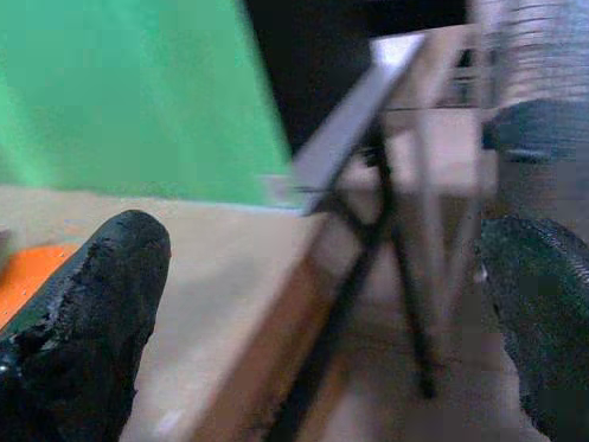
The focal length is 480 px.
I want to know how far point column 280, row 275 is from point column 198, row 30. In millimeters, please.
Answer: Close to 160mm.
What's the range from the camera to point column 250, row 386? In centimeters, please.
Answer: Roughly 30.8cm.
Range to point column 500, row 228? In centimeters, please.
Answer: It's roughly 9.3cm from the lens.
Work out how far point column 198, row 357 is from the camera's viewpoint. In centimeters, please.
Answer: Looks like 26.8cm.
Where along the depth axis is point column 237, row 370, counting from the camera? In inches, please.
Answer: Point column 237, row 370 sits about 10.8in away.
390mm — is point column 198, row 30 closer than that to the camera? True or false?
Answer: True
